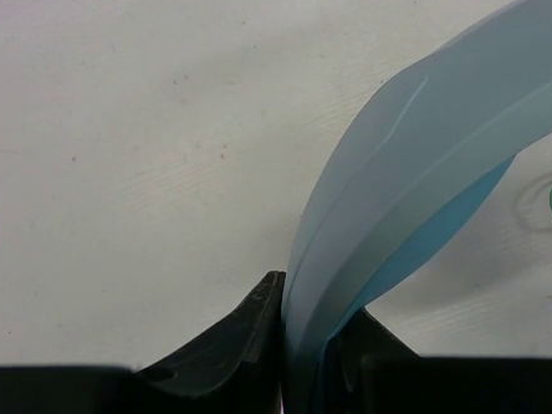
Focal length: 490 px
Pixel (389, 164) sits 0.082 m from the camera.
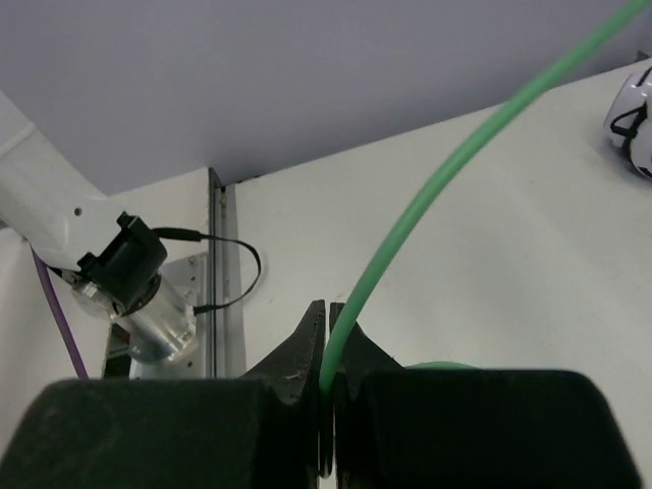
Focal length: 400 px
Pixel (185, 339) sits 0.435 m from the camera.
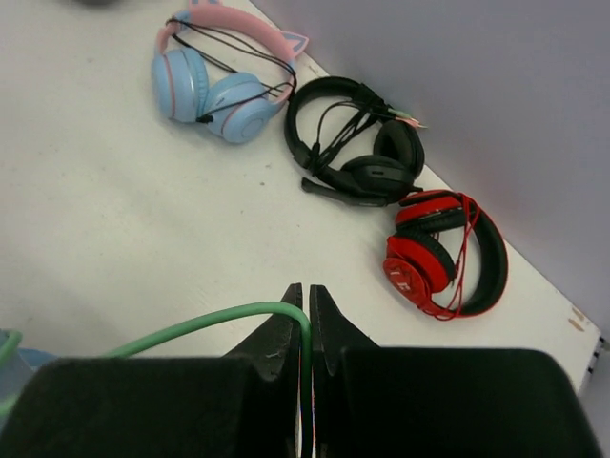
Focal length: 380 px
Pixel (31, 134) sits 0.414 m from the camera.
